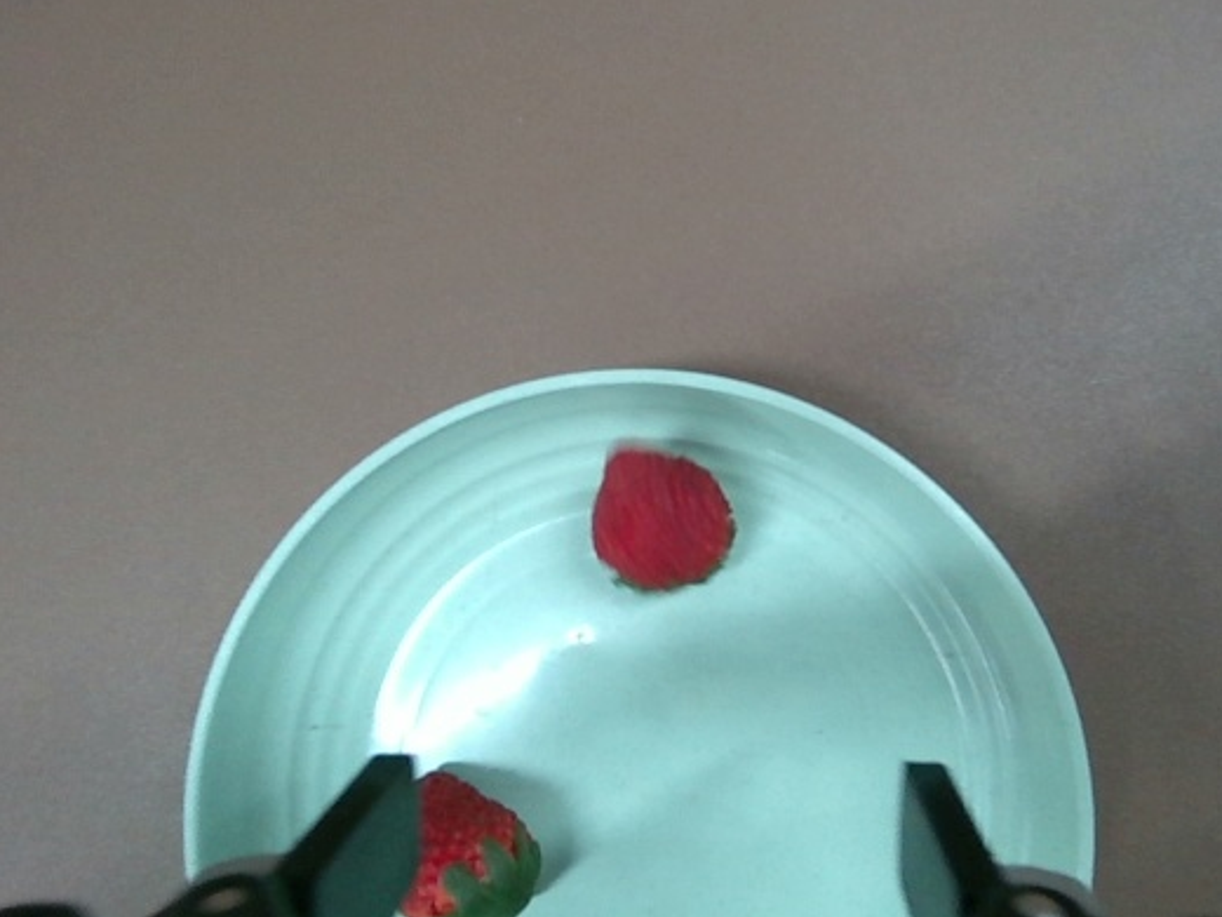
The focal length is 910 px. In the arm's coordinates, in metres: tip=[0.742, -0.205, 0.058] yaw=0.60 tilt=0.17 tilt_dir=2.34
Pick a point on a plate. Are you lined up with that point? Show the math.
Plate: at (696, 746)
Going straight down, the gripper lands at: (682, 752)
Gap right in the image ≈ 0.003 m
Gap up in the image ≈ 0.001 m
Image right, in the arm's axes = (cos(yaw), sin(yaw)) = (cos(0.60), sin(0.60)) = (0.825, 0.565)
Image up, in the arm's axes = (-sin(yaw), cos(yaw)) = (-0.565, 0.825)
Move = gap right × image right + gap up × image up = 0.003 × (0.825, 0.565) + 0.001 × (-0.565, 0.825) = (0.002, 0.003) m
Goal = tip + move = (0.742, -0.205) + (0.002, 0.003) = (0.744, -0.202) m
Distance to move = √(0.002² + 0.003²) = 0.004 m
Lined up (within 0.02 m)? 0.004 < 0.02, so yes
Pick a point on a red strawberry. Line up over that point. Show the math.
Red strawberry: at (482, 859)
Going straight down, the gripper lands at: (682, 752)
Gap right in the image ≈ -0.042 m
Gap up in the image ≈ -0.017 m
Image right, in the arm's axes = (cos(yaw), sin(yaw)) = (cos(0.60), sin(0.60)) = (0.825, 0.565)
Image up, in the arm's axes = (-sin(yaw), cos(yaw)) = (-0.565, 0.825)
Move = gap right × image right + gap up × image up = -0.042 × (0.825, 0.565) + (-0.017) × (-0.565, 0.825) = (-0.025, -0.038) m
Goal = tip + move = (0.742, -0.205) + (-0.025, -0.038) = (0.717, -0.243) m
Distance to move = √((-0.025)² + (-0.038)²) = 0.045 m
Lined up already (within 0.02 m)? 0.045 ≥ 0.02, so no
